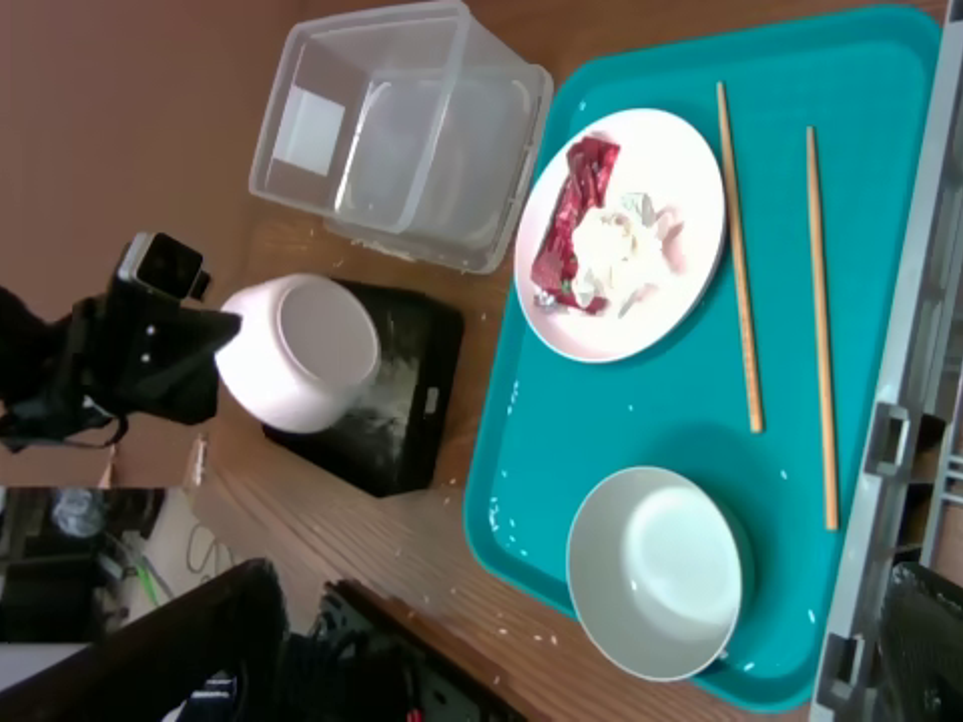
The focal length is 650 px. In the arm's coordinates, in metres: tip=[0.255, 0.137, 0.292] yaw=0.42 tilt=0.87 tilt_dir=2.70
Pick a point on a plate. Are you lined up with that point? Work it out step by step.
Plate: at (669, 167)
Where the gripper would land, going straight down: (938, 518)
Offset right in the image ≈ -0.151 m
Offset up in the image ≈ 0.235 m
Image right, in the arm's axes = (cos(yaw), sin(yaw)) = (cos(0.42), sin(0.42)) = (0.913, 0.408)
Image up, in the arm's axes = (-sin(yaw), cos(yaw)) = (-0.408, 0.913)
Move = offset right × image right + offset up × image up = -0.151 × (0.913, 0.408) + 0.235 × (-0.408, 0.913) = (-0.234, 0.153) m
New position = tip + move = (0.255, 0.137) + (-0.234, 0.153) = (0.021, 0.290) m
Distance to move = √((-0.234)² + 0.153²) = 0.280 m
Lined up (within 0.02 m)? 0.280 ≥ 0.02, so no
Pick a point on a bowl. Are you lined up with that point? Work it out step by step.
Bowl: at (655, 540)
Where the gripper would land, going straight down: (938, 518)
Offset right in the image ≈ -0.167 m
Offset up in the image ≈ -0.019 m
Image right, in the arm's axes = (cos(yaw), sin(yaw)) = (cos(0.42), sin(0.42)) = (0.913, 0.408)
Image up, in the arm's axes = (-sin(yaw), cos(yaw)) = (-0.408, 0.913)
Move = offset right × image right + offset up × image up = -0.167 × (0.913, 0.408) + (-0.019) × (-0.408, 0.913) = (-0.145, -0.085) m
New position = tip + move = (0.255, 0.137) + (-0.145, -0.085) = (0.110, 0.052) m
Distance to move = √((-0.145)² + (-0.085)²) = 0.168 m
Lined up (within 0.02 m)? 0.168 ≥ 0.02, so no
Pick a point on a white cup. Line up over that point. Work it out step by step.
White cup: at (297, 362)
Where the gripper would land, going straight down: (938, 518)
Offset right in the image ≈ -0.344 m
Offset up in the image ≈ 0.095 m
Image right, in the arm's axes = (cos(yaw), sin(yaw)) = (cos(0.42), sin(0.42)) = (0.913, 0.408)
Image up, in the arm's axes = (-sin(yaw), cos(yaw)) = (-0.408, 0.913)
Move = offset right × image right + offset up × image up = -0.344 × (0.913, 0.408) + 0.095 × (-0.408, 0.913) = (-0.353, -0.054) m
New position = tip + move = (0.255, 0.137) + (-0.353, -0.054) = (-0.098, 0.083) m
Distance to move = √((-0.353)² + (-0.054)²) = 0.357 m
Already lined up (within 0.02 m)? 0.357 ≥ 0.02, so no
